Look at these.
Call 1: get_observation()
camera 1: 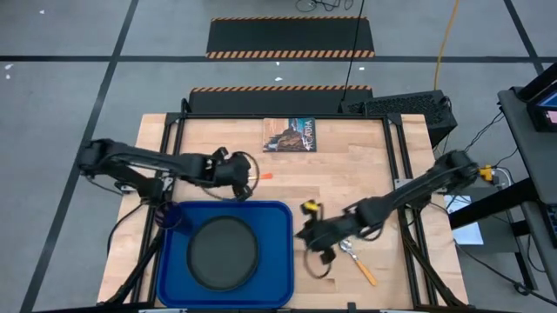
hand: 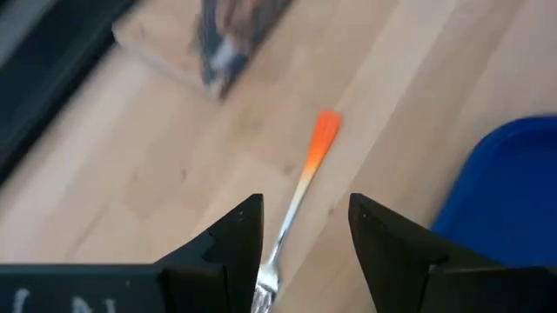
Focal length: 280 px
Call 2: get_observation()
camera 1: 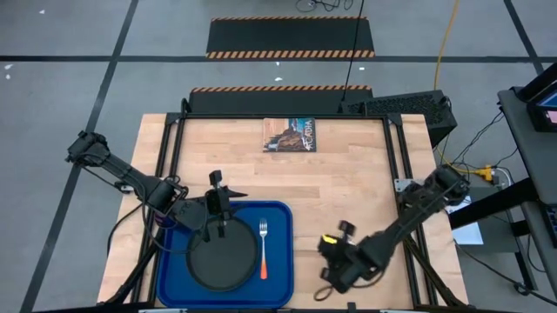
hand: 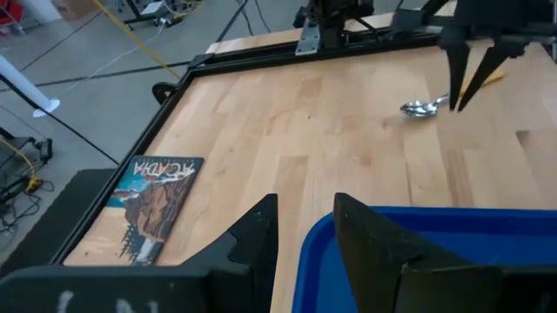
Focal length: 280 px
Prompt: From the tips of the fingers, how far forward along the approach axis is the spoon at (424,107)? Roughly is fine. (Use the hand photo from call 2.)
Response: 35 centimeters

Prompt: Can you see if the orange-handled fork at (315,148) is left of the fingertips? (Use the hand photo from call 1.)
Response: No

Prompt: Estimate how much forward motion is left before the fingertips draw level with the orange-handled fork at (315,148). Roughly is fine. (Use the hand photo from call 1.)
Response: 14 centimeters

